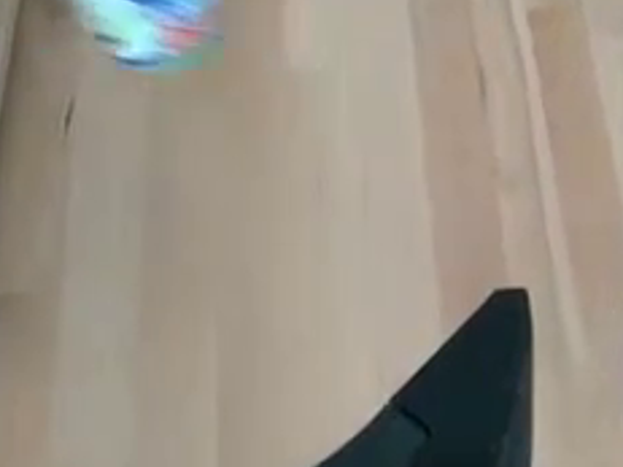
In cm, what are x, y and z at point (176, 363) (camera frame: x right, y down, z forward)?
(-7.8, 7.7, 56.0)

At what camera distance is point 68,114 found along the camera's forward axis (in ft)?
2.06

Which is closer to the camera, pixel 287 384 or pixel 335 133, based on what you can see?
pixel 287 384

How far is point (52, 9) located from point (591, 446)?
1.571 feet

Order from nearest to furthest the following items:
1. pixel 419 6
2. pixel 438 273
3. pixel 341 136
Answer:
pixel 438 273 < pixel 341 136 < pixel 419 6

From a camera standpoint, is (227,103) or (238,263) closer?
(238,263)

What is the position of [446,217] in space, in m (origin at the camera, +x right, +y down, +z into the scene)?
(0.094, -0.011, 0.600)

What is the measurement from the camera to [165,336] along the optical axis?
0.57 m

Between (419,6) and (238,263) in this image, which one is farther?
(419,6)

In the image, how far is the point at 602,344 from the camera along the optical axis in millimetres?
564

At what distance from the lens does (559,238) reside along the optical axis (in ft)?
1.95

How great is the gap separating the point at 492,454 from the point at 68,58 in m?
0.61

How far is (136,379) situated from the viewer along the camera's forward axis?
0.56m

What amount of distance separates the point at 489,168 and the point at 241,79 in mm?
188

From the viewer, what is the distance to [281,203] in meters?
0.60

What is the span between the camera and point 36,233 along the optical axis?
59.3 centimetres

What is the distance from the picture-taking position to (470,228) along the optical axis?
597 millimetres

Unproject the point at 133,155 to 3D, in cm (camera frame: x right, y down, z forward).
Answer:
(-11.4, -5.3, 61.5)

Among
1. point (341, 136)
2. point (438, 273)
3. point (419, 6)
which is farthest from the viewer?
point (419, 6)

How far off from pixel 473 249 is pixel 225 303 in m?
0.17

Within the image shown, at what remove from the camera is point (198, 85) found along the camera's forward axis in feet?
2.09

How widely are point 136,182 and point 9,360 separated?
0.434 ft

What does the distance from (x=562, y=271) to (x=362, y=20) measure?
243 mm
